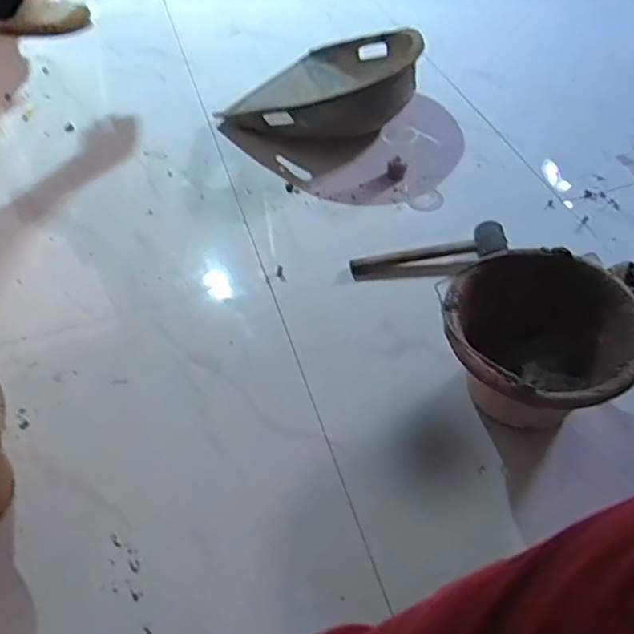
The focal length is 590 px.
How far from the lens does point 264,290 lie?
40.54 inches

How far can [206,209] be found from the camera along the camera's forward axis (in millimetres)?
1182

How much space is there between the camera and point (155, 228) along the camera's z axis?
1144mm

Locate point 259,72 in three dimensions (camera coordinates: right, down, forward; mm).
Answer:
(-151, -640, 1551)

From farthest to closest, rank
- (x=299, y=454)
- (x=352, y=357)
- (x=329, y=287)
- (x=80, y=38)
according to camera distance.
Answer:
(x=80, y=38)
(x=329, y=287)
(x=352, y=357)
(x=299, y=454)

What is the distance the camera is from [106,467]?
32.23 inches

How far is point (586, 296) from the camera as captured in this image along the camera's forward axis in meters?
0.786

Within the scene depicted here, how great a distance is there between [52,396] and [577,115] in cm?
123.8

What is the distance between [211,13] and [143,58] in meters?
0.352

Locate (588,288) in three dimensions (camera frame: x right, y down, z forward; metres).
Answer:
(0.365, -0.038, 0.785)

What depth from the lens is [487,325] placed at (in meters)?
0.820

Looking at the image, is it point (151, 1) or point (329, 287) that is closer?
point (329, 287)

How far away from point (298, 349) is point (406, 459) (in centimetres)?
25.4

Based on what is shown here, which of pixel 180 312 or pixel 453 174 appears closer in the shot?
pixel 180 312

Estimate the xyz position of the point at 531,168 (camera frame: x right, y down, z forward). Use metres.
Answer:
(0.445, -0.308, 1.219)

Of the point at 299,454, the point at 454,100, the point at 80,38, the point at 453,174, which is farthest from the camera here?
the point at 80,38

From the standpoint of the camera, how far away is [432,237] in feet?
3.691

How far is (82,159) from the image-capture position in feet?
4.370

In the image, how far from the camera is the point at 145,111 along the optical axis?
4.736 feet

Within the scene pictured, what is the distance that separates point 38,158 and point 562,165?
1135mm

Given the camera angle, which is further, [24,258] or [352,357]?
[24,258]

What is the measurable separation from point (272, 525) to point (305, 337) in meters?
0.316

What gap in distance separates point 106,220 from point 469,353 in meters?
0.787
